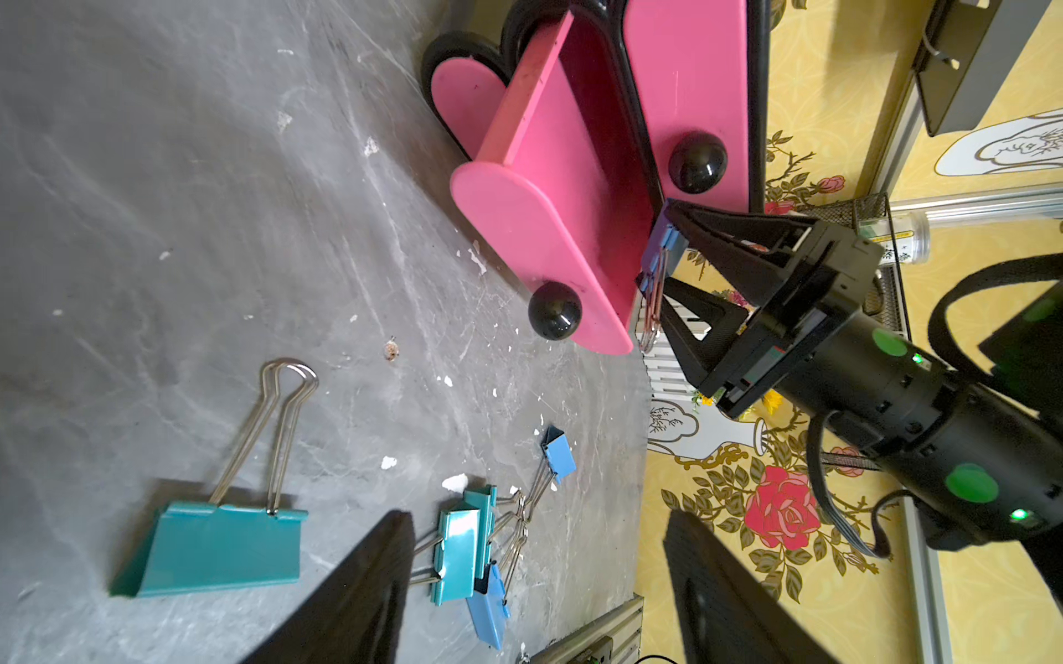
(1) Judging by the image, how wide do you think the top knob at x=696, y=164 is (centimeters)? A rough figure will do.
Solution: 3 centimetres
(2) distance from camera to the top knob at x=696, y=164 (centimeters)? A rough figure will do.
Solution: 20 centimetres
